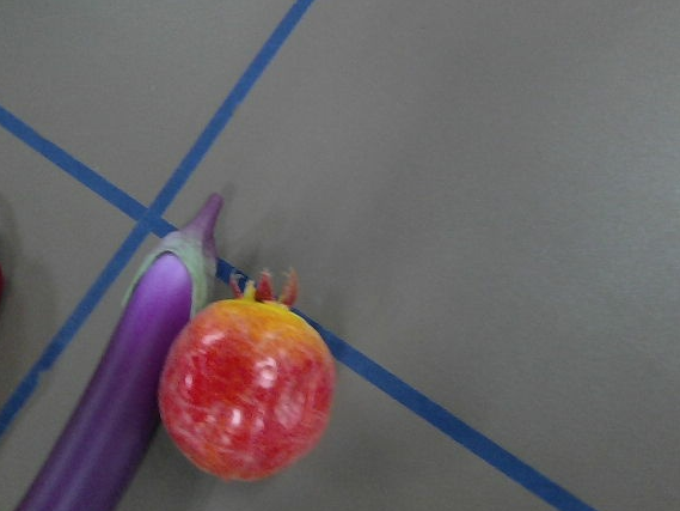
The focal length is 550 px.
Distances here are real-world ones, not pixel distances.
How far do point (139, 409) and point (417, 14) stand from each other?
272 mm

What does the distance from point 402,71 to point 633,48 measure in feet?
0.429

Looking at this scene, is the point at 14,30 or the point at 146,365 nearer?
the point at 146,365

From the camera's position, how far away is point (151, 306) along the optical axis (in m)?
0.275

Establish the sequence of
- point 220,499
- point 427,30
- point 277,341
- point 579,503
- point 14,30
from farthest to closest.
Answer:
point 14,30
point 427,30
point 220,499
point 579,503
point 277,341

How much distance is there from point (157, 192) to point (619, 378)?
271 mm

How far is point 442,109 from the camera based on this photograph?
1.040ft

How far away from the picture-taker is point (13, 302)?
0.322 meters

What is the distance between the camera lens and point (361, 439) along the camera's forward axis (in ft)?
0.917

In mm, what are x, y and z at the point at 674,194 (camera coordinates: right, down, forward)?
(176, -32, 289)

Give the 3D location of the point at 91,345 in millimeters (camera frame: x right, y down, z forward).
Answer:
(-140, 50, 310)

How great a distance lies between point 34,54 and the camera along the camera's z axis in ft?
1.195

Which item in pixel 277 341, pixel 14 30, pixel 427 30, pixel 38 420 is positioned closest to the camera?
pixel 277 341

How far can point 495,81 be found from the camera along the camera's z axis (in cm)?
31.7

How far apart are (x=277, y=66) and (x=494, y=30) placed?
131 mm

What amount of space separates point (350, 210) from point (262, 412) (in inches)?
5.16

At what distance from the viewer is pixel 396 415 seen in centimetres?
28.0

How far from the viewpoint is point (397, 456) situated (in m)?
0.275

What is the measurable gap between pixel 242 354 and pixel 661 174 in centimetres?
23.7

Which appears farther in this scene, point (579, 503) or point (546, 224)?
point (546, 224)

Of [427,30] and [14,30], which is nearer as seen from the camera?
[427,30]

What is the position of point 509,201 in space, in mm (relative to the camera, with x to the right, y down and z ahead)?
(92, -29, 299)

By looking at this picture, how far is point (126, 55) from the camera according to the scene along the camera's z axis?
1.163 feet
